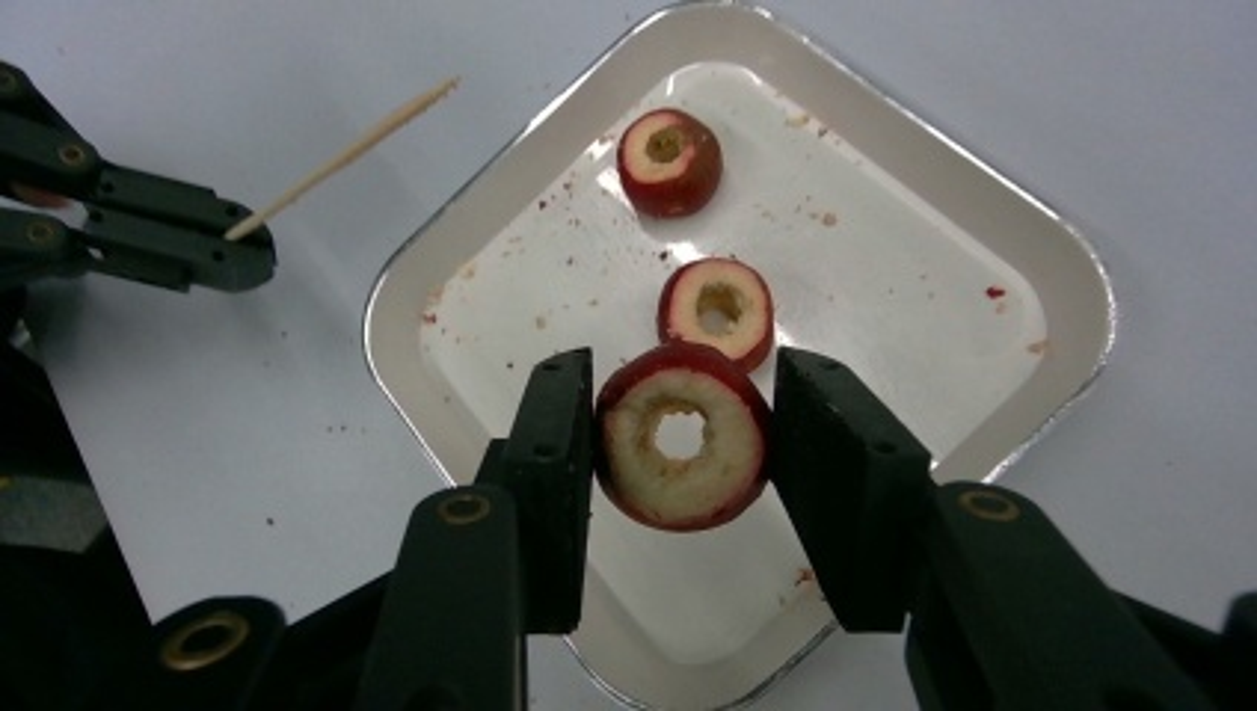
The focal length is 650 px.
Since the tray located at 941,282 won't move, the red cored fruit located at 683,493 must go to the right in the image to meet it.
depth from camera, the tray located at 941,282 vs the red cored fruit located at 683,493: farther
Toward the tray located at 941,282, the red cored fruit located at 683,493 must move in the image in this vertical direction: up.
